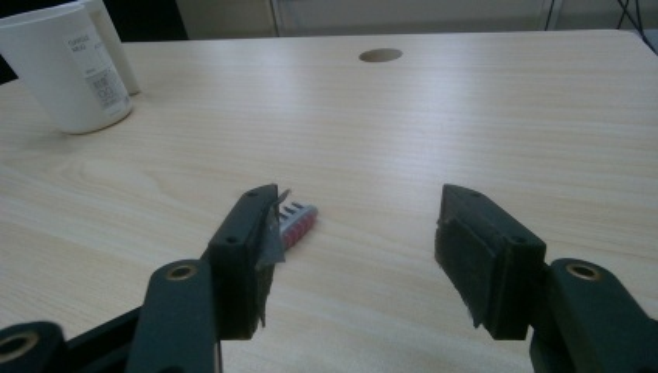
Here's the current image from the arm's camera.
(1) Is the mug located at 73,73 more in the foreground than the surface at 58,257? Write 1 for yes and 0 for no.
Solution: 0
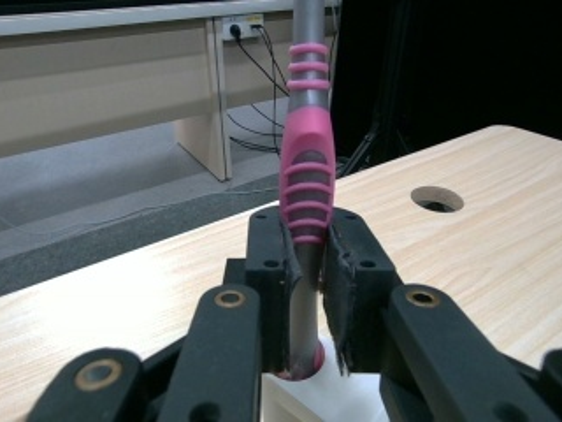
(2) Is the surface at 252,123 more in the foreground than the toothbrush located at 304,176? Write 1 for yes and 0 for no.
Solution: 0
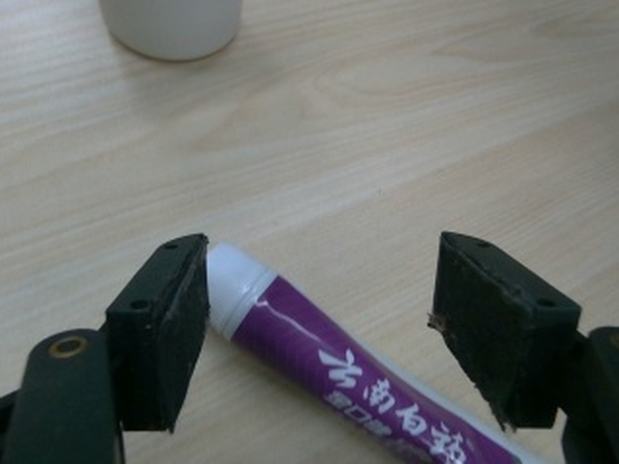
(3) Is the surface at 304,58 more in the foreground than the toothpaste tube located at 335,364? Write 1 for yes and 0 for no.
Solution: 0
